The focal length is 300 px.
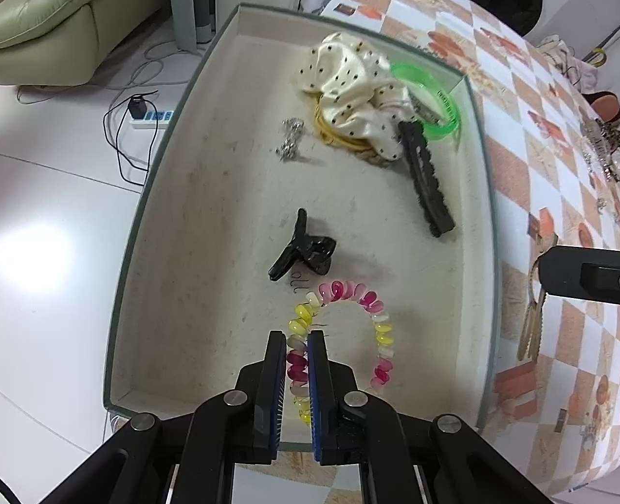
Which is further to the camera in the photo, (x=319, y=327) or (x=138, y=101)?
(x=138, y=101)

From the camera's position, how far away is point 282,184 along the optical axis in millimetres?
179

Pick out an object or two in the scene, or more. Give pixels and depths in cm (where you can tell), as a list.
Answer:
- green bangle (436,101)
- long black clip (426,183): 18.9 cm
- cream dotted scrunchie (348,81): 15.5 cm
- shallow tray (217,232): 16.4 cm
- pink-and-yellow spiral coil band (368,305)
- tan clip (531,320): 9.7 cm

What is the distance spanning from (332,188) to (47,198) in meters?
0.94

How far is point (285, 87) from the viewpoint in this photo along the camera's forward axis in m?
0.20

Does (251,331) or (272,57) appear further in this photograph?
(272,57)

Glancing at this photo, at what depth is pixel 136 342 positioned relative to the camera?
129 mm

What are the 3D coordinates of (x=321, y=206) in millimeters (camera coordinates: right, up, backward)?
(7, 28, -181)

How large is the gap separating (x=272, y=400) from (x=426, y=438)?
45mm

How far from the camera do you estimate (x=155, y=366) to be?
13.9cm

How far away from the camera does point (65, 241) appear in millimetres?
635

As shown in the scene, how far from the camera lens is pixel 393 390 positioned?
165mm

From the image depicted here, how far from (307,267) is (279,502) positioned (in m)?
0.15

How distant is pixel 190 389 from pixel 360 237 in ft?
0.43

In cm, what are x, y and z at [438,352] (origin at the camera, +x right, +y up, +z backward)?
(8.6, -6.6, -17.8)

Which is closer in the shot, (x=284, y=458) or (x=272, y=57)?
(x=284, y=458)

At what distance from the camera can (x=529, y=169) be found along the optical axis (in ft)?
0.83

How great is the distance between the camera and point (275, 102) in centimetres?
19.5
